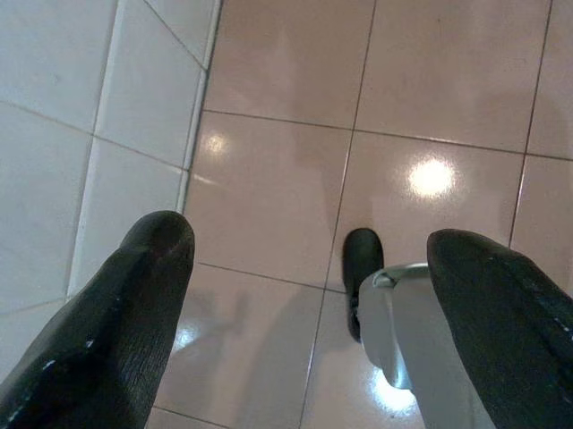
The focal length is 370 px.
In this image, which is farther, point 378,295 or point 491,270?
point 378,295

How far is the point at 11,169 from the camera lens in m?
0.335

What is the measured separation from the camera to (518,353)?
0.065 meters

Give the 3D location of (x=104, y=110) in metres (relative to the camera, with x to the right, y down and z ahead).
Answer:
(-0.220, -0.126, 0.428)

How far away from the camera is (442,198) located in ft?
1.991

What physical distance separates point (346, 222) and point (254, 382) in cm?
33.2

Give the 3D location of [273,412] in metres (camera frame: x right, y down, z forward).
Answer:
(-0.028, 0.353, 0.646)

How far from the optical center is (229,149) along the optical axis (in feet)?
2.199

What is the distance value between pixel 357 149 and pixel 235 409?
1.701 ft

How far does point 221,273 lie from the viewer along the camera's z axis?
66.7cm

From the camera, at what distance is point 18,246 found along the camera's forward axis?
364mm

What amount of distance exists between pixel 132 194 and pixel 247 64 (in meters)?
0.320

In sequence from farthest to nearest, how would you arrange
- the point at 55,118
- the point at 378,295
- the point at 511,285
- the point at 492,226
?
the point at 492,226
the point at 55,118
the point at 378,295
the point at 511,285

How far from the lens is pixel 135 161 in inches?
20.33

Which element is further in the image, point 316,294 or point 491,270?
point 316,294

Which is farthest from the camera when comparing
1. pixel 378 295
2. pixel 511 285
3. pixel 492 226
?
pixel 492 226

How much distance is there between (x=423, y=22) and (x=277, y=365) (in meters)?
0.652

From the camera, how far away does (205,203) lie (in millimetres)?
674

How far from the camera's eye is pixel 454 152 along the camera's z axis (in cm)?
60.3

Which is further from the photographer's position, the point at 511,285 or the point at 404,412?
the point at 404,412

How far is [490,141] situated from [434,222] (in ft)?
0.525

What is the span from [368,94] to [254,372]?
535mm

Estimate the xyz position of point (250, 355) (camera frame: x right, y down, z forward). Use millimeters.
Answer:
(-70, 253, 654)
